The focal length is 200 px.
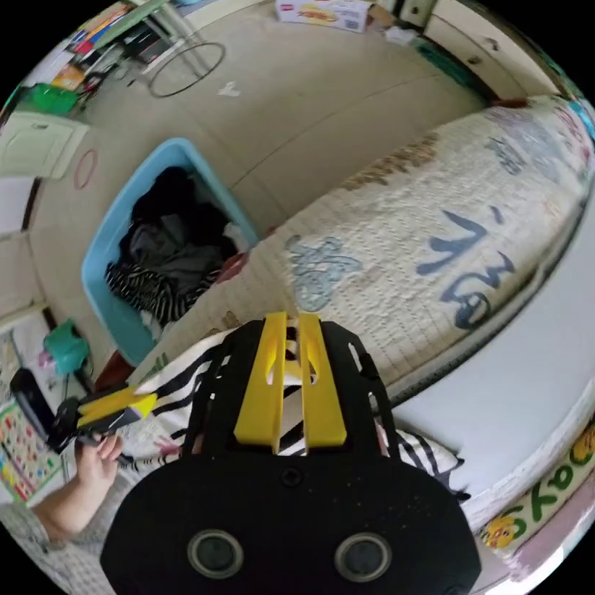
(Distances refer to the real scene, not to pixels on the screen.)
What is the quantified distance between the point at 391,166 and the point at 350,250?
103mm

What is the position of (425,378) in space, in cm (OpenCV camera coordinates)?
(12.9, 7.7, 16.9)

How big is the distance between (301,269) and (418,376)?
15.7cm

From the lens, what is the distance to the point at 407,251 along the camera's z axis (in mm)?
164

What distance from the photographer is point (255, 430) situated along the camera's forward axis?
0.182ft

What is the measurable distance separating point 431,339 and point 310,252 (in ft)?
0.471

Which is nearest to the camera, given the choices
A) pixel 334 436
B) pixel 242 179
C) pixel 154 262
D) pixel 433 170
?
pixel 334 436

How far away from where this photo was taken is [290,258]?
0.620 feet

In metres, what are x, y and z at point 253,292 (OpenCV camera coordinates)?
(-0.043, -0.005, 0.196)

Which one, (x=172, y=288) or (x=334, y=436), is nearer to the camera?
(x=334, y=436)

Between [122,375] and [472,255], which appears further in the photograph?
[122,375]

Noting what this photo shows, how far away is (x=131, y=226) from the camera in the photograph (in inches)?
17.56

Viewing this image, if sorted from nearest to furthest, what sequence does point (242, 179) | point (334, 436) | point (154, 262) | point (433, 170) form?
1. point (334, 436)
2. point (433, 170)
3. point (154, 262)
4. point (242, 179)

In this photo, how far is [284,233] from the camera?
200 millimetres

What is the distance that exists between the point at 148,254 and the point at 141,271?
0.253 ft

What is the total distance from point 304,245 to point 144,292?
0.576 metres

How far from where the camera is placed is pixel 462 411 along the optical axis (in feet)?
0.500

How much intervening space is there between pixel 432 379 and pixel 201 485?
21.0cm

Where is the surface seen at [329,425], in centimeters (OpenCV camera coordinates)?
(1.1, 4.2, 5.8)

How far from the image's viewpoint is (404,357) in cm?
17.7

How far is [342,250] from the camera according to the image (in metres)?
0.177

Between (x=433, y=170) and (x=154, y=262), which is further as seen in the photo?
(x=154, y=262)

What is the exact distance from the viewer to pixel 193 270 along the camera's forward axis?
496 mm
